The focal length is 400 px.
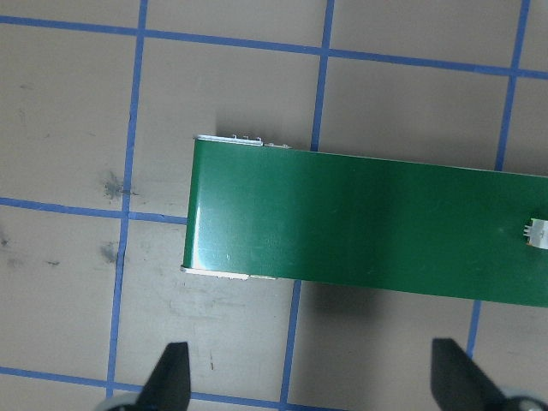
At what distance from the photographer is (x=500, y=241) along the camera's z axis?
450 mm

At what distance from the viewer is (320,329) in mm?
536

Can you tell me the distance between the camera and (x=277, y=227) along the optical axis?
45.3 cm

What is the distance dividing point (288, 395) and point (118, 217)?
1.100ft

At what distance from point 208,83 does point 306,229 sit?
235 millimetres

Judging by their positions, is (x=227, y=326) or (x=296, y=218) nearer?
(x=296, y=218)

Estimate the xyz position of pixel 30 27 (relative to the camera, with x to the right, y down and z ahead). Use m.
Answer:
(-0.330, -0.233, 0.522)

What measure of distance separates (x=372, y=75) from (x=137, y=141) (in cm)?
32.1

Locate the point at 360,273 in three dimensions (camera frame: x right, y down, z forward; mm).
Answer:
(94, 81, 454)

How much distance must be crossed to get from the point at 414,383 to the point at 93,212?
1.617ft

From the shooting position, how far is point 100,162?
1.741 feet

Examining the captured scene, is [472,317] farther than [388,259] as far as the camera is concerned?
Yes

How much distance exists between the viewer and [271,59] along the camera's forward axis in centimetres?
51.6

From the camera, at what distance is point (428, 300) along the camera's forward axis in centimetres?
53.0

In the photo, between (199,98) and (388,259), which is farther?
(199,98)

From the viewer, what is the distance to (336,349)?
53.7 centimetres

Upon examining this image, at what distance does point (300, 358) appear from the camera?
539 mm

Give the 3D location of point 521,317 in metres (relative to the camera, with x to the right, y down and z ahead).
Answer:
(0.324, 0.153, 0.528)

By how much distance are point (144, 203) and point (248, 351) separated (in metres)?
0.25

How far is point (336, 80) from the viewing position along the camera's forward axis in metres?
0.52

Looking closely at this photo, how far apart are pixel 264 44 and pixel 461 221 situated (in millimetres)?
327
